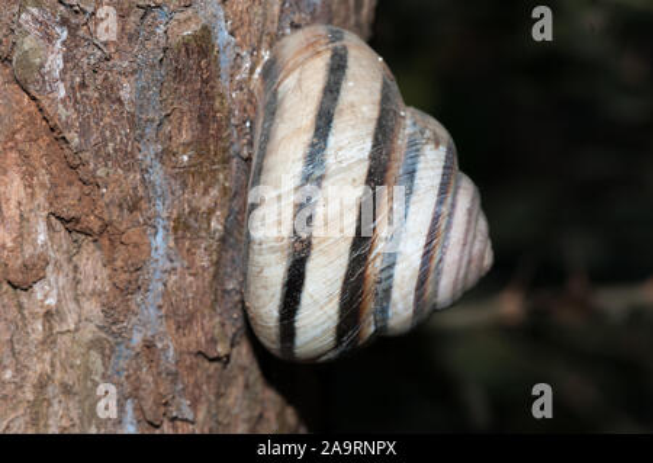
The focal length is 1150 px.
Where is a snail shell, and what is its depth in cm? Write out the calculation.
Location: (370, 163)
Edge pixels: (330, 26), (364, 340)
Size in pixels = sqrt((364 - 330)^2 + (340 - 26)^2) = 316 px
Physical size: about 2.4 cm
Distance from the camera = focal length * physical size / size in pixels = 1150 * 2.4 / 316 = 8.7 cm
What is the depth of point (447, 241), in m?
0.091
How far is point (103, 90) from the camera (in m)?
0.084
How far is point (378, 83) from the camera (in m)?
0.089
